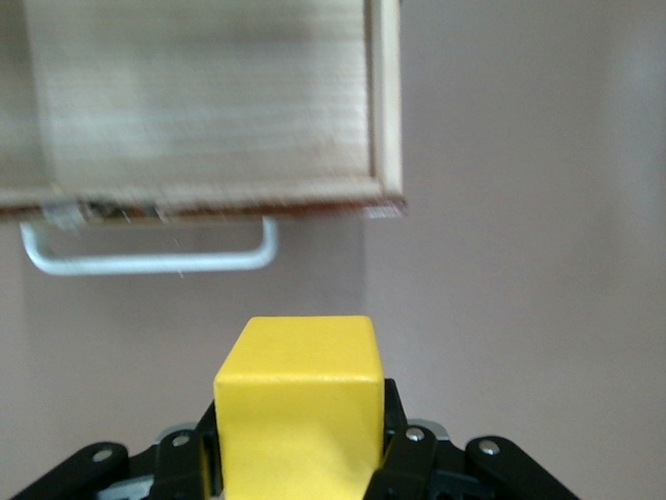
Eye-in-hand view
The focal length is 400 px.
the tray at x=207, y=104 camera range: 28.1 cm
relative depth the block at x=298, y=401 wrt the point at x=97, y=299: -28.7 cm
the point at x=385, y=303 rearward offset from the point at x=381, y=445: 28.9 cm
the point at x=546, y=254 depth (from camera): 40.6 cm
